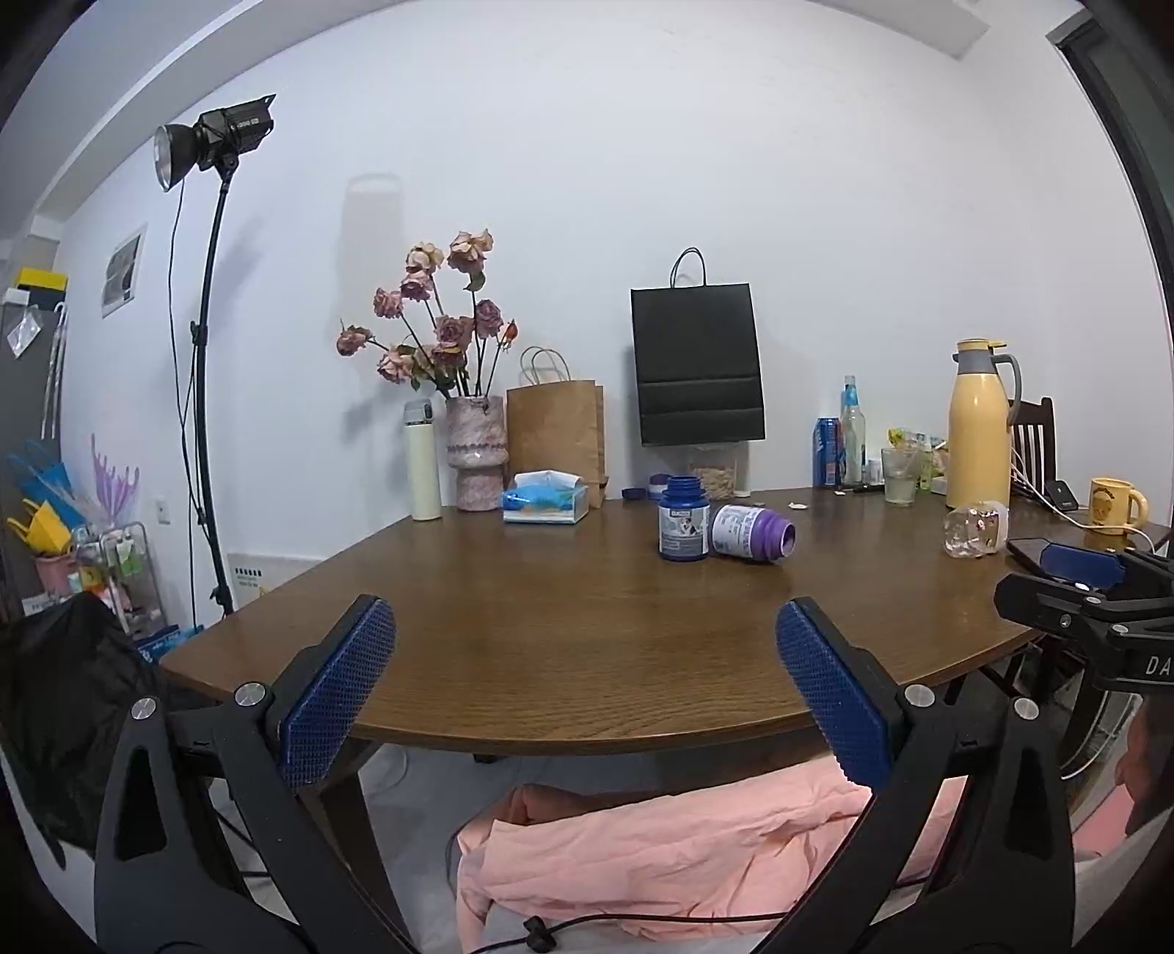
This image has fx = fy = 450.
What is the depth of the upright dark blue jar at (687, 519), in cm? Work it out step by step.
True span ~ 6.2 cm
Edges: (658, 519), (709, 519)
Span in pixels = 709 - 658 = 51 px
Distance from the camera = focal length * true span / span in pixels = 450 * 6.2 / 51 = 54.7 cm
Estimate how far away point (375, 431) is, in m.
1.01
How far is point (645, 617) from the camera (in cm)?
38.3
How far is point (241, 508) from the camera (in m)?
1.05
